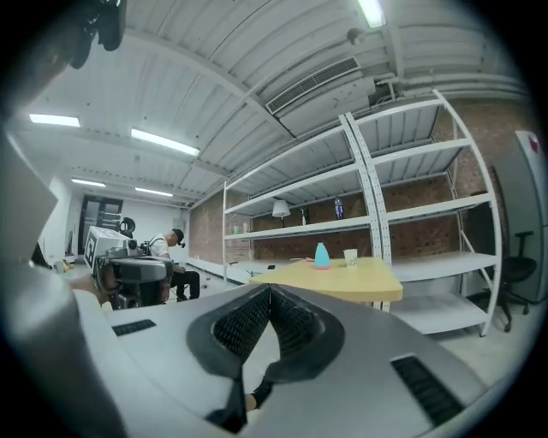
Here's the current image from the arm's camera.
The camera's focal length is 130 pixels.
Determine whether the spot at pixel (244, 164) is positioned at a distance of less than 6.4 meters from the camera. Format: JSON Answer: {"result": true}
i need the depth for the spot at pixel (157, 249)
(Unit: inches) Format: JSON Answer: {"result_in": 43.2}
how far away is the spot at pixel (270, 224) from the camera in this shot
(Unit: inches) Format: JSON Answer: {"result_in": 87.0}
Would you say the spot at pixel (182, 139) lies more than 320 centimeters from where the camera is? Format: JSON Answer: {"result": false}
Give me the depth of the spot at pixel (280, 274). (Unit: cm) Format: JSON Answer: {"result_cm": 62.6}
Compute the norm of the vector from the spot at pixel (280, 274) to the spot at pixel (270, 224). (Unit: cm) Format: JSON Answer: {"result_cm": 159.7}
